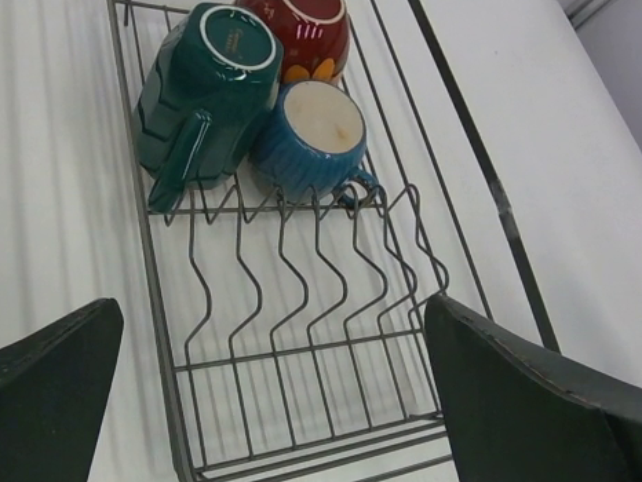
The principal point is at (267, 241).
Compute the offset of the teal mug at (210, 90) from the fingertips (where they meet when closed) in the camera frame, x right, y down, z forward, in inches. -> (-1.3, -4.1, 6.1)
